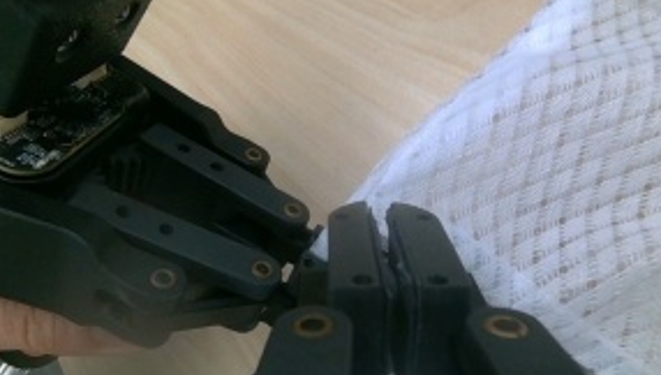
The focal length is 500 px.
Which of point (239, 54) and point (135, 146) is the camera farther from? Point (239, 54).
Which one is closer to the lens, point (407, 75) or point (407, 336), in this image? Point (407, 336).
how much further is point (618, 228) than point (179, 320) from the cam 6.5 cm.
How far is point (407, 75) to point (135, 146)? 13.8 cm.
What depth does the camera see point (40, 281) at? 7.2 cm.
